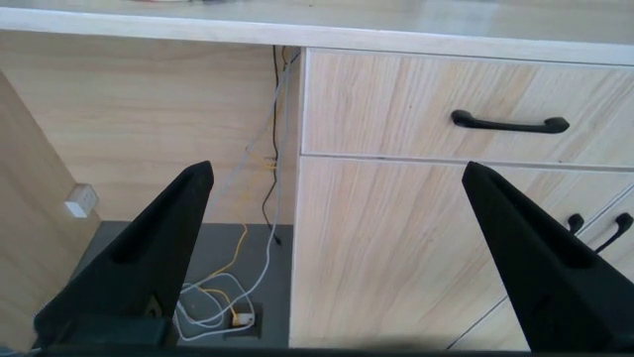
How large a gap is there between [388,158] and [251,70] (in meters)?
0.57

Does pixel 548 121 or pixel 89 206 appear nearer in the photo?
pixel 548 121

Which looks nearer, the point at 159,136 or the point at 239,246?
the point at 159,136

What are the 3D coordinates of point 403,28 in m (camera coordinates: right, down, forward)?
(0.069, -0.137, 0.282)

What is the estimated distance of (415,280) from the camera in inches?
24.13

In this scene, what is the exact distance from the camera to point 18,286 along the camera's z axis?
902 millimetres

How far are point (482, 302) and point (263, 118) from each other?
691 mm

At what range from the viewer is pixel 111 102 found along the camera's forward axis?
890 millimetres

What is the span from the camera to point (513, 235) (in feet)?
0.33

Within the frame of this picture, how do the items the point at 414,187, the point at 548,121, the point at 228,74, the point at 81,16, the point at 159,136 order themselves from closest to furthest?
the point at 81,16, the point at 548,121, the point at 414,187, the point at 228,74, the point at 159,136

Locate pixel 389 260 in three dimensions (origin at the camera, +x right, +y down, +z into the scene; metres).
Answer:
(0.114, 0.115, 0.558)

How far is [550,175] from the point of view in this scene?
0.41 metres

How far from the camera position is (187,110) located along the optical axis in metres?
0.91

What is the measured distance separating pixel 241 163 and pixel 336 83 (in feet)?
2.57

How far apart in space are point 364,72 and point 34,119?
1.04 metres

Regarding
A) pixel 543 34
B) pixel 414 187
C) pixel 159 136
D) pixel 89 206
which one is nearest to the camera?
pixel 543 34

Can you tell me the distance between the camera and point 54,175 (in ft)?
3.30

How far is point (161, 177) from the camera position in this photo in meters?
1.09

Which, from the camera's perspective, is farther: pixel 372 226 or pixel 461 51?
pixel 372 226

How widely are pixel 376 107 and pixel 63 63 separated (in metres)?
0.87

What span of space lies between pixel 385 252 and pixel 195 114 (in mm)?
665

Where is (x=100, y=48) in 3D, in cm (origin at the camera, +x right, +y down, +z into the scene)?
(-52.3, -34.0, 78.6)

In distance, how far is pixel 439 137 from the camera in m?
0.36
